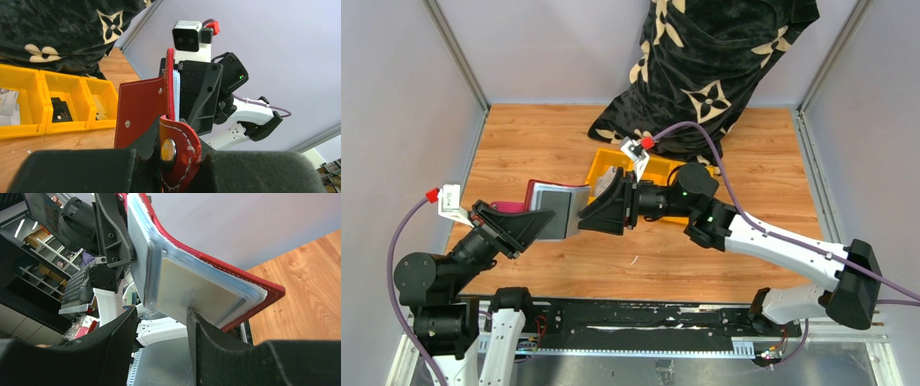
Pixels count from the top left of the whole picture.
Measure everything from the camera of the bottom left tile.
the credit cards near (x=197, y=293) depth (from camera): 13 cm
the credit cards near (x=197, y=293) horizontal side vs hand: right
